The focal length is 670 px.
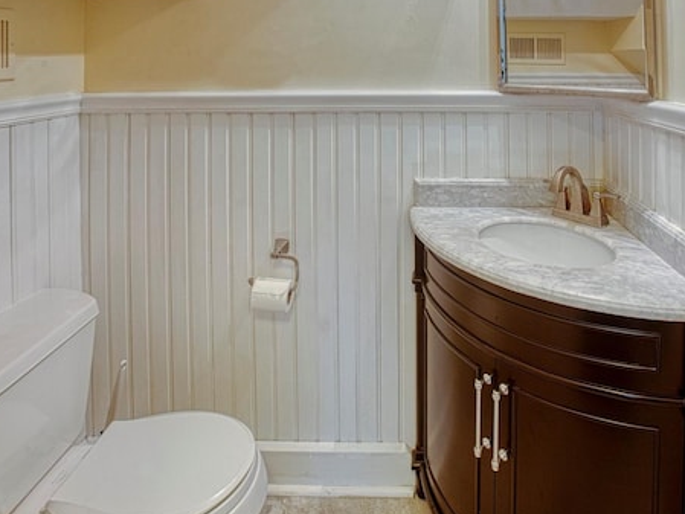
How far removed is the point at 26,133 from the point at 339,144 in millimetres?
869

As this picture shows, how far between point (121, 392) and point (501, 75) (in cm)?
159

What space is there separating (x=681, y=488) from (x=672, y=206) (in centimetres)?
63

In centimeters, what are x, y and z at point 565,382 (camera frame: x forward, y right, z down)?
(132, 45, 25)

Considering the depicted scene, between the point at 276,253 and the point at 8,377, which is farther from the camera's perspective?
the point at 276,253

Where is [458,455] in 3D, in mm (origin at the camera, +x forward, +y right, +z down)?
(1717, 300, 512)

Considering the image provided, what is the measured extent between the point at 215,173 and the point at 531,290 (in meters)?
1.18

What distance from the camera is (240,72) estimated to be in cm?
213

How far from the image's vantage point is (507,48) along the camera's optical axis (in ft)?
6.50

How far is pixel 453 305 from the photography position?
5.49ft

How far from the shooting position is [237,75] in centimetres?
213

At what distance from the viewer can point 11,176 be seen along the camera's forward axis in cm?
183

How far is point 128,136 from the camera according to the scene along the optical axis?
217 cm

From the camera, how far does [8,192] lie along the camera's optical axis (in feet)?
5.97

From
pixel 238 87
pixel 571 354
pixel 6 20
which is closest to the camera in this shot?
pixel 571 354

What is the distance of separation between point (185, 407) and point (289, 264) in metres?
0.60

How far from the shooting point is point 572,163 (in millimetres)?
2069

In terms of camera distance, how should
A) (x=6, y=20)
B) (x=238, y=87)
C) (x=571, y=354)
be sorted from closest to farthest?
1. (x=571, y=354)
2. (x=6, y=20)
3. (x=238, y=87)

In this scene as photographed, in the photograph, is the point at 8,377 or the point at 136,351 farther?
the point at 136,351

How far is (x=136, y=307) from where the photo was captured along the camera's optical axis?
224 centimetres

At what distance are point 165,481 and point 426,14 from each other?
58.7 inches

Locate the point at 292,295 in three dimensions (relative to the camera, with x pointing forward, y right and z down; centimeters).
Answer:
(213, -16, 12)

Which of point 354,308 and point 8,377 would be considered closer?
point 8,377
